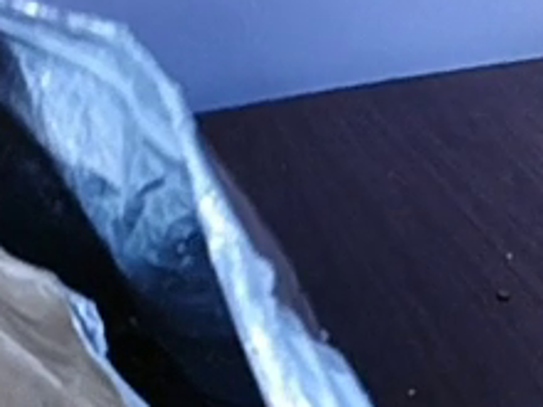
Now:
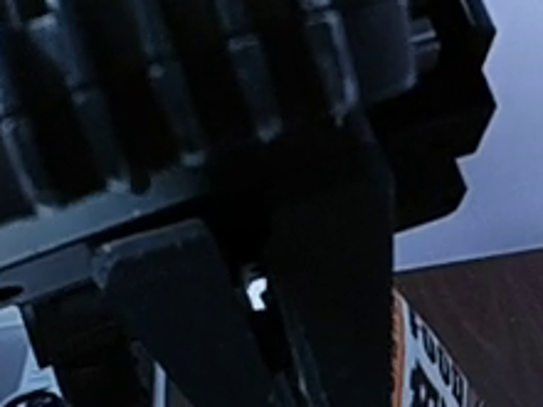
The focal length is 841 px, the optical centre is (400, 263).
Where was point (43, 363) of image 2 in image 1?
out of view
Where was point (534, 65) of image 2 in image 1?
out of view
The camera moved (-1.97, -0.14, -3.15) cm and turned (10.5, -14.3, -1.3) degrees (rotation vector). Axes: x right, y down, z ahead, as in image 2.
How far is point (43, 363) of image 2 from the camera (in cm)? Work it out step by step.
Same point in image 1: out of view, so can't triangulate
Estimated depth ≈ 54.5 cm
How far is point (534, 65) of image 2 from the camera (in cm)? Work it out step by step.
Same point in image 1: out of view, so can't triangulate
Estimated depth ≈ 79.1 cm
